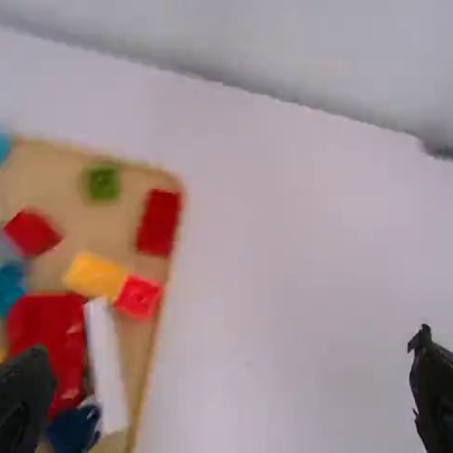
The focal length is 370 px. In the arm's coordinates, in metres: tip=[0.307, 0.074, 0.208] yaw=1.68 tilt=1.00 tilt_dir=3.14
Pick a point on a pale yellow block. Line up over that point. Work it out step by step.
Pale yellow block: at (92, 276)
Where the gripper would land: (178, 421)
Gap right in the picture: about -0.085 m
Gap up in the picture: about 0.110 m
Picture right, in the arm's axes = (cos(yaw), sin(yaw)) = (cos(1.68), sin(1.68)) = (-0.109, 0.994)
Picture up, in the arm's axes = (-sin(yaw), cos(yaw)) = (-0.994, -0.109)
Move = gap right * picture right + gap up * picture up = -0.085 * (-0.109, 0.994) + 0.110 * (-0.994, -0.109) = (-0.100, -0.096) m
New position = tip + move = (0.307, 0.074) + (-0.100, -0.096) = (0.207, -0.022) m
Length of the move = sqrt((-0.100)^2 + (-0.096)^2) = 0.139 m
Lined up already (within 0.02 m)? 0.139 >= 0.02, so no
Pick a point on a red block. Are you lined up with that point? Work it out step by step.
Red block: at (160, 216)
Where the gripper would land: (178, 421)
Gap right in the picture: about -0.032 m
Gap up in the picture: about 0.177 m
Picture right, in the arm's axes = (cos(yaw), sin(yaw)) = (cos(1.68), sin(1.68)) = (-0.109, 0.994)
Picture up, in the arm's axes = (-sin(yaw), cos(yaw)) = (-0.994, -0.109)
Move = gap right * picture right + gap up * picture up = -0.032 * (-0.109, 0.994) + 0.177 * (-0.994, -0.109) = (-0.172, -0.051) m
New position = tip + move = (0.307, 0.074) + (-0.172, -0.051) = (0.135, 0.023) m
Length of the move = sqrt((-0.172)^2 + (-0.051)^2) = 0.179 m
Lined up (within 0.02 m)? 0.179 >= 0.02, so no
